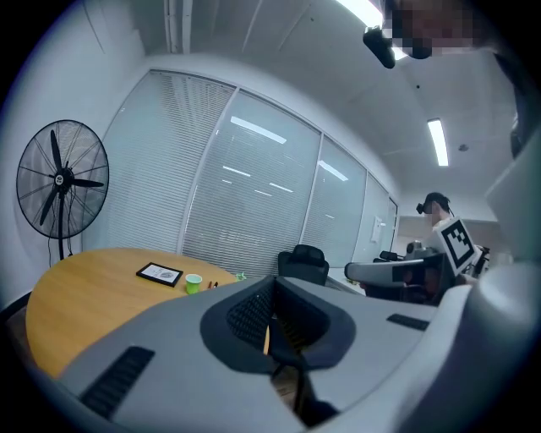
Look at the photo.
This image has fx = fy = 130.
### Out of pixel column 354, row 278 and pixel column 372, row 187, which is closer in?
pixel column 354, row 278

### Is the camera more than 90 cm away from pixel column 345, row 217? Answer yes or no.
yes

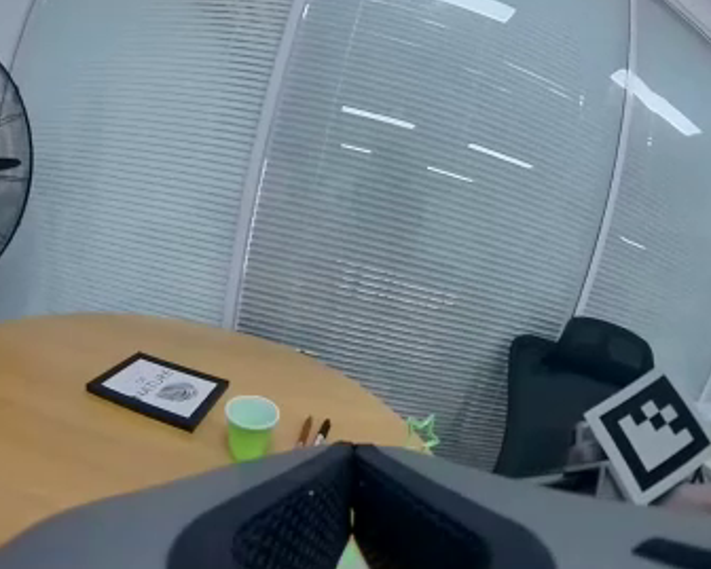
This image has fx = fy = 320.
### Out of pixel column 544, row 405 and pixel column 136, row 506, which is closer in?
pixel column 136, row 506

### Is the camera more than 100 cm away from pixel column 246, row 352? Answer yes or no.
no

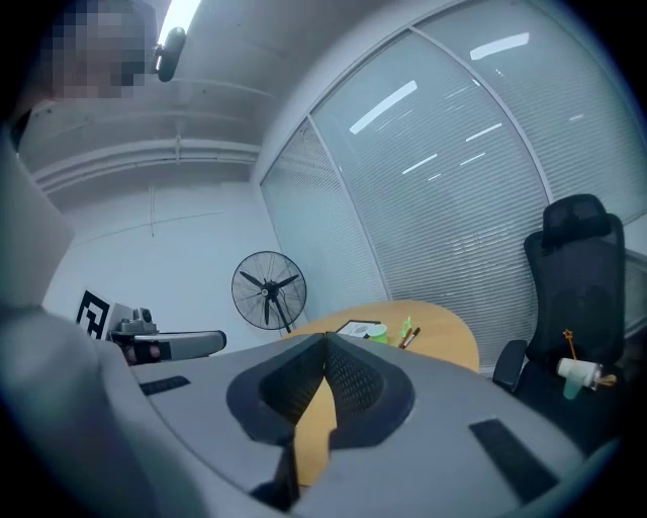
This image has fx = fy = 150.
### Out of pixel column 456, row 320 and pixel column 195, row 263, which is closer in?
pixel column 456, row 320

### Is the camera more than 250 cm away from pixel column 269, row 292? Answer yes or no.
no

